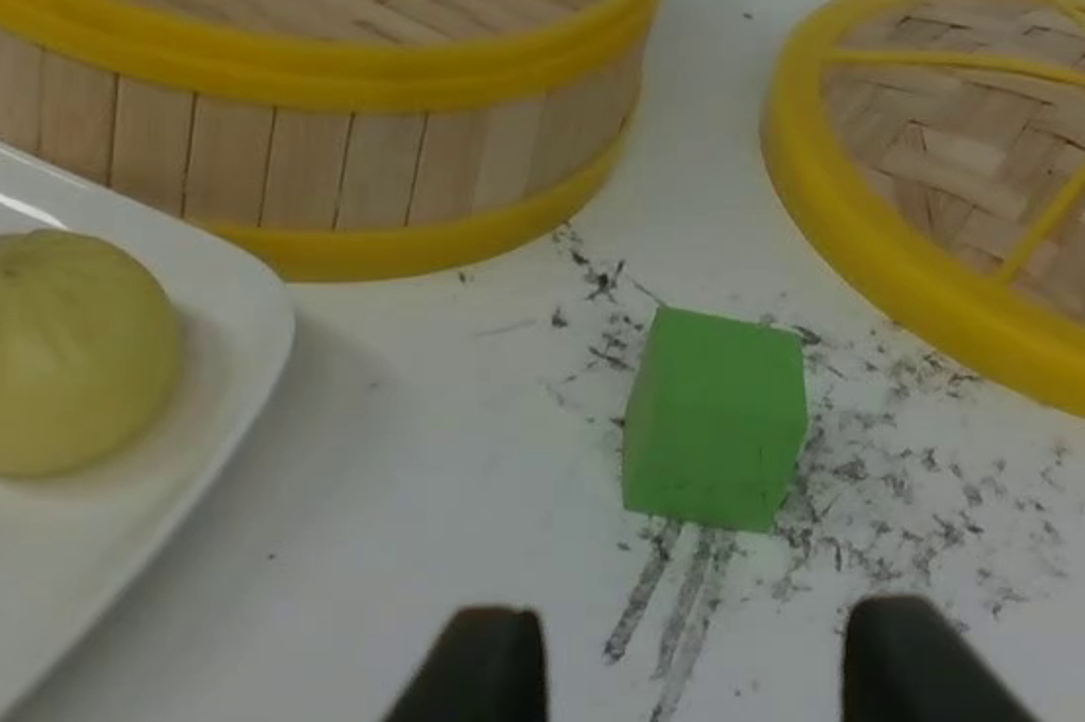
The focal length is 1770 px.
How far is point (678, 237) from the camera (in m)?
0.492
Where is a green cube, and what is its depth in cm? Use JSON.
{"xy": [717, 406], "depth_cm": 38.7}
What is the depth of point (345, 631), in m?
0.358
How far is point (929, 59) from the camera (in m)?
0.548
